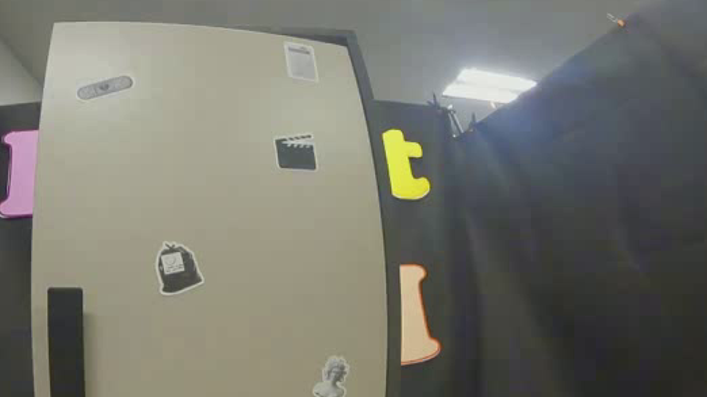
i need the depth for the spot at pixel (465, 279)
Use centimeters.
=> 141.5 cm.
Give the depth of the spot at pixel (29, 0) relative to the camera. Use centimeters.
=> 182.4 cm.
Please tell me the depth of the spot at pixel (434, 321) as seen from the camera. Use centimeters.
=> 130.8 cm.
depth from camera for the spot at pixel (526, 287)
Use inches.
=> 48.6 in.
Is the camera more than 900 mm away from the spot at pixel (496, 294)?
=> Yes.
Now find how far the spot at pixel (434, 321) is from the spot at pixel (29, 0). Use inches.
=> 105.8 in.
